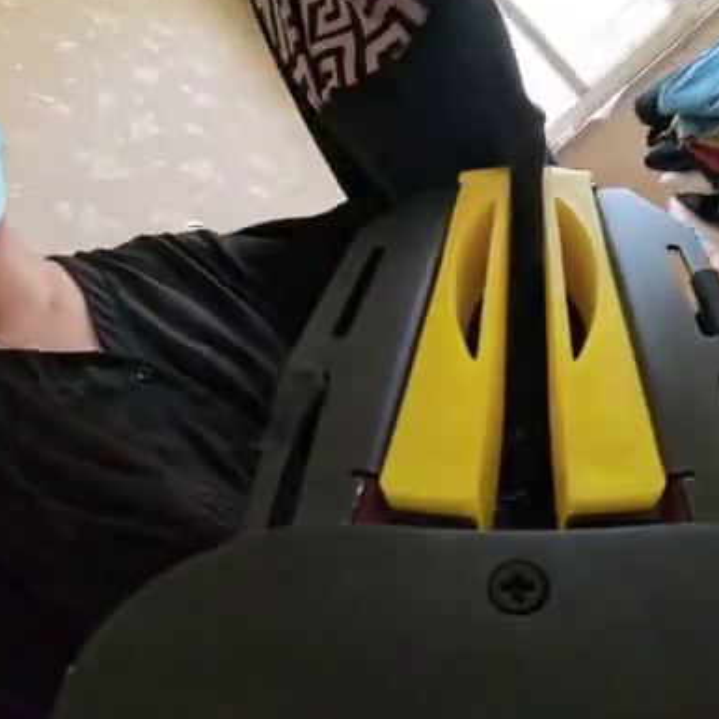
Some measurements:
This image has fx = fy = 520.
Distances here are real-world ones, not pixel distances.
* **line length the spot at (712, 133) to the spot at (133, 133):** 4 feet
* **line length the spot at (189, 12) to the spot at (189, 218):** 3 feet
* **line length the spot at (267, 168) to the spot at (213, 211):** 1 foot
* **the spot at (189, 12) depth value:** 6 feet
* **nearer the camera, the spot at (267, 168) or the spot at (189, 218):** The spot at (189, 218)
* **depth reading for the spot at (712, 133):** 2 feet
